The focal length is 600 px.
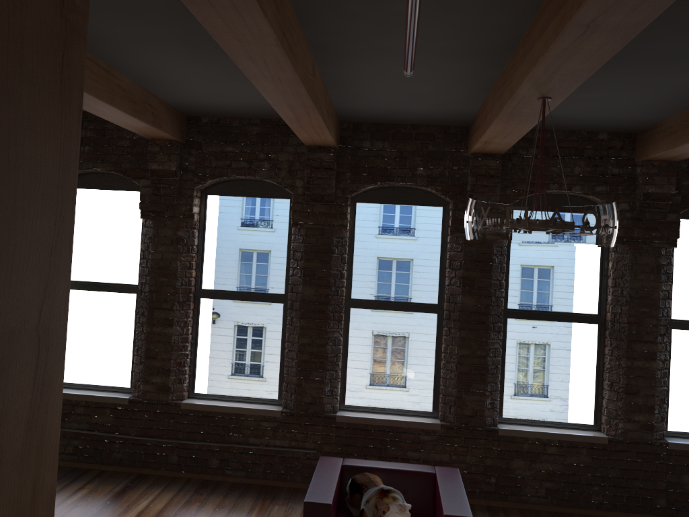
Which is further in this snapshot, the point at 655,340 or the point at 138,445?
the point at 138,445

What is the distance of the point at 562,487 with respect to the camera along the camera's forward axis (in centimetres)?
529

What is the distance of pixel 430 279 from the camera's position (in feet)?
18.5

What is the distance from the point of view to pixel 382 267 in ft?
18.7

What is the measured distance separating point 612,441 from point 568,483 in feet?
1.77

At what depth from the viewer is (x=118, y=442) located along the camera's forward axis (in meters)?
5.65

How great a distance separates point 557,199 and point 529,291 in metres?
2.81

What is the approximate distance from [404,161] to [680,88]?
230 centimetres

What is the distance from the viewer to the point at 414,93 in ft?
14.4

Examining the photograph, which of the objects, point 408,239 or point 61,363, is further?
point 408,239

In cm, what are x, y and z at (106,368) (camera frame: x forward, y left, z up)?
(586, 234, -135)

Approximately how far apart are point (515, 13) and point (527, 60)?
0.26 m

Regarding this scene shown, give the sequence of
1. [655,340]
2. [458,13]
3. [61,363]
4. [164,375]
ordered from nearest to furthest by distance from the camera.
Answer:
1. [61,363]
2. [458,13]
3. [655,340]
4. [164,375]

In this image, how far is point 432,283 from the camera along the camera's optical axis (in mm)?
5641

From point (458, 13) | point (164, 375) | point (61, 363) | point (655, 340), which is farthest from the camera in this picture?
point (164, 375)

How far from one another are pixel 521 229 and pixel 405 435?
10.2ft

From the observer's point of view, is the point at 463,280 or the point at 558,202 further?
the point at 463,280

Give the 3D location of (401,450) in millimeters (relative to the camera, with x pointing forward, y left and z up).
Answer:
(5423, -517, -1992)

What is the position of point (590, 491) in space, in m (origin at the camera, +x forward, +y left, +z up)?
(5.28, -2.18, -2.31)

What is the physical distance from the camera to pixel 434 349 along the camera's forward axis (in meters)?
5.60

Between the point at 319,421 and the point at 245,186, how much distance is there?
232 centimetres

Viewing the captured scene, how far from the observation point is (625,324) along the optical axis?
531cm

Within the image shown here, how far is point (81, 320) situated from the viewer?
5896 millimetres
